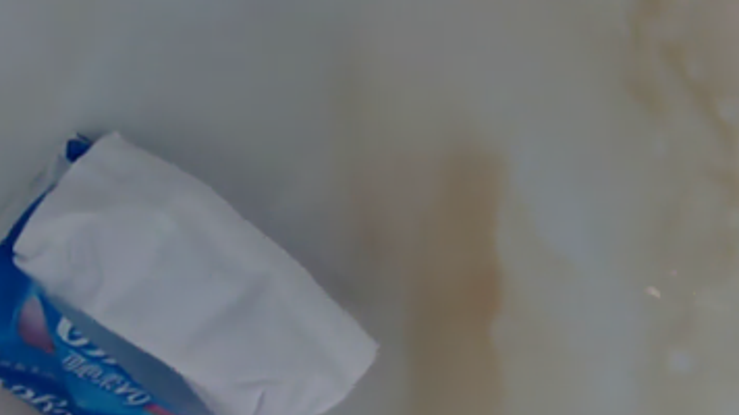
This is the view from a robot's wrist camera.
Camera-to-spot at [457, 63] range?
37.7cm.
Less than 17cm from the camera: is that where the spot at [258, 235] is? Yes or no?
No.
Which is nearer to the camera, would you say: the spot at [596, 140] or the spot at [214, 303]?
The spot at [214, 303].
At what distance from the camera does the spot at [148, 341] appear?
30.9cm.
How far is the spot at [735, 413] from me, looking through this camera?
41.8cm.
What's the spatial distance between the spot at [214, 303] and the spot at [596, 140]?
17.3cm.
Camera distance of the spot at [73, 71]?
34.9cm.
